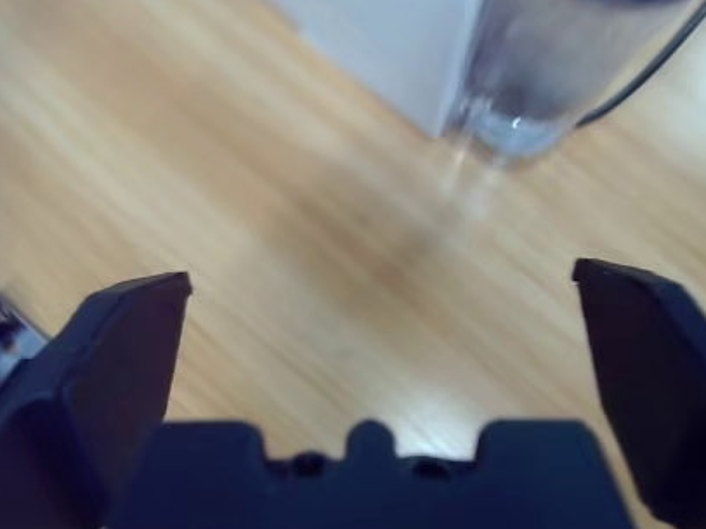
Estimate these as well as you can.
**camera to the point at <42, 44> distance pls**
about 15.1 inches

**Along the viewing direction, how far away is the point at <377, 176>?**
about 14.1 inches

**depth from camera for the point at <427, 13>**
about 10.0 inches

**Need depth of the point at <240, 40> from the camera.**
about 15.0 inches

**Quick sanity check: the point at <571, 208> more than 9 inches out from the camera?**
yes

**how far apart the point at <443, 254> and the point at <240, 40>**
about 8.3 inches

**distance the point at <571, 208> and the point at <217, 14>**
about 11.2 inches

